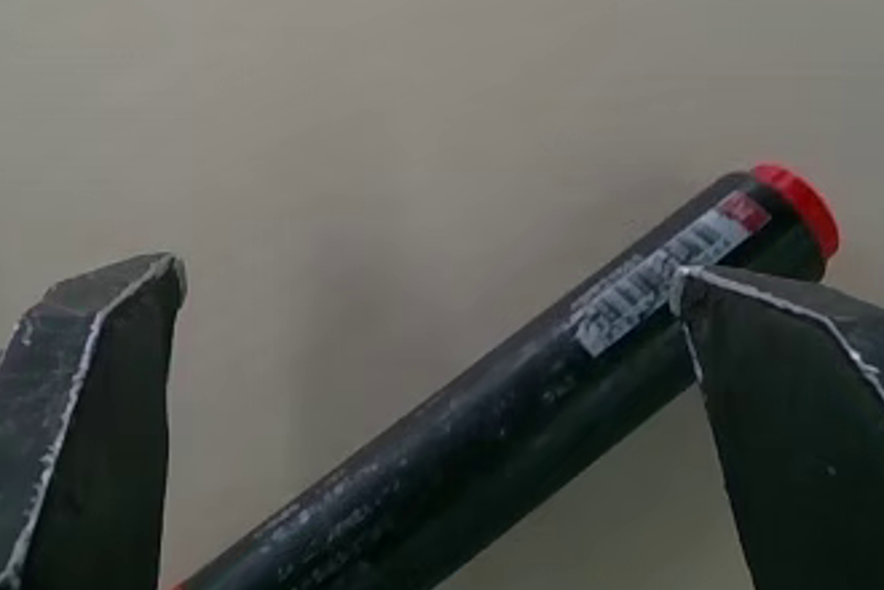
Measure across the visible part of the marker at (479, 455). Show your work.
Actual size: about 1.6 cm
Edge pixels: (433, 395), (524, 515)
Size in pixels = sqrt((524 - 433)^2 + (515 - 395)^2) = 151 px
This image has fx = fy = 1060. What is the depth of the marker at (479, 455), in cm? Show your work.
Depth = focal length * actual size / size in pixels = 1060 * 1.6 / 151 = 11.2 cm
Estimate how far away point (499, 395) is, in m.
0.12
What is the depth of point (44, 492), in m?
0.06
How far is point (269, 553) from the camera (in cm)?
11.3
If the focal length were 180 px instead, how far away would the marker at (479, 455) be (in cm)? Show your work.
Depth = focal length * actual size / size in pixels = 180 * 1.6 / 151 = 1.9 cm
